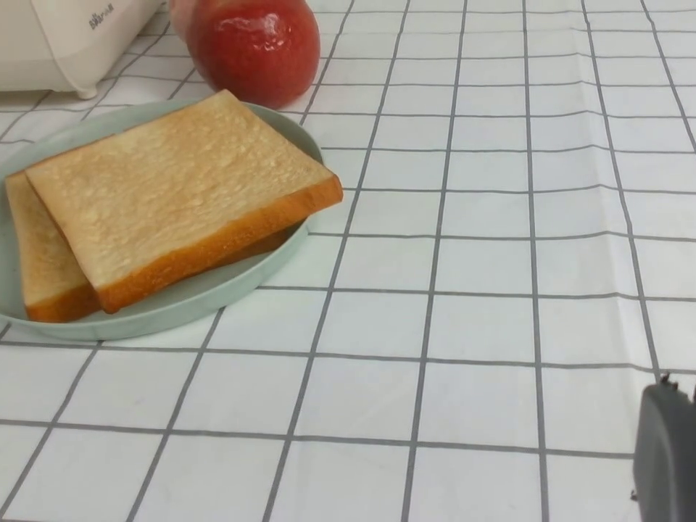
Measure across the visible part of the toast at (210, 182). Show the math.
Actual size ≈ 11.1 cm
Edge pixels: (67, 241), (296, 147)
Size in pixels = √((296 - 67)² + (241 - 147)²) = 248 px
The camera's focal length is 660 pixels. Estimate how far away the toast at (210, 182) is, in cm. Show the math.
Distance = focal length · actual size / size in pixels = 660 · 11.1 / 248 = 29.5 cm
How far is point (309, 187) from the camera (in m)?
0.30
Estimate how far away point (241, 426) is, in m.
0.26
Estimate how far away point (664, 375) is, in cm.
25.5
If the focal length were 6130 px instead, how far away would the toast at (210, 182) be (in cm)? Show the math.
Distance = focal length · actual size / size in pixels = 6130 · 11.1 / 248 = 274.4 cm
